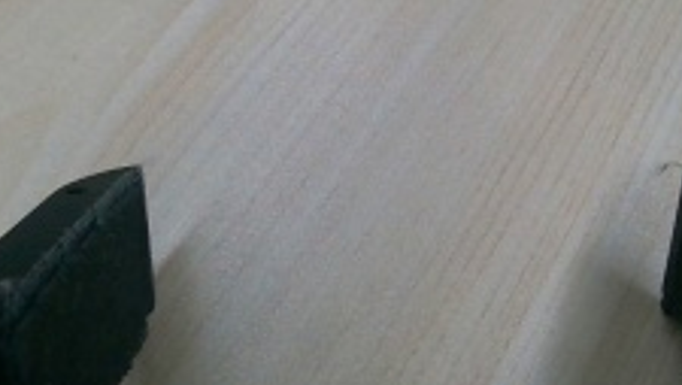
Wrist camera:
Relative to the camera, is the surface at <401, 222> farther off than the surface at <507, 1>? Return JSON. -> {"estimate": false}
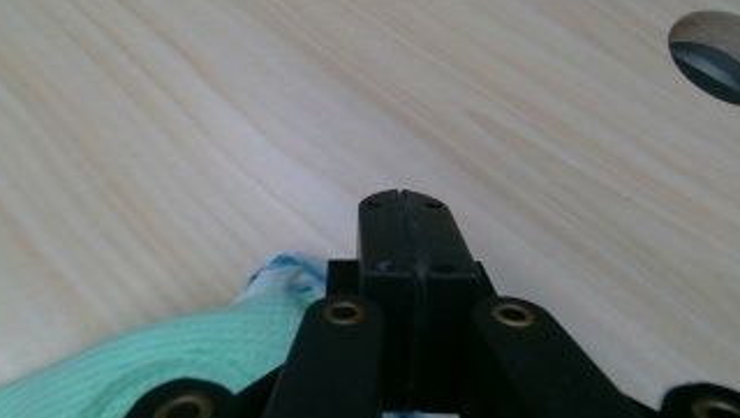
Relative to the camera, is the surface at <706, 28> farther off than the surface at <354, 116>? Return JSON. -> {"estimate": true}
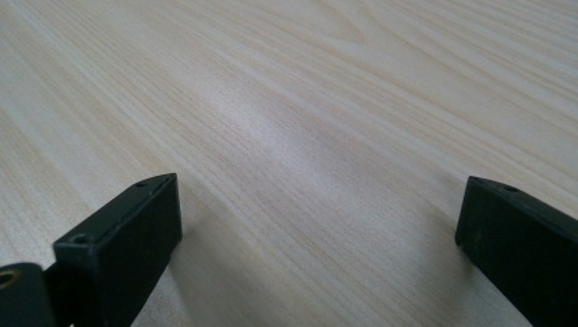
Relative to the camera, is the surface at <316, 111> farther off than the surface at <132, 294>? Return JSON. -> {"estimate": true}
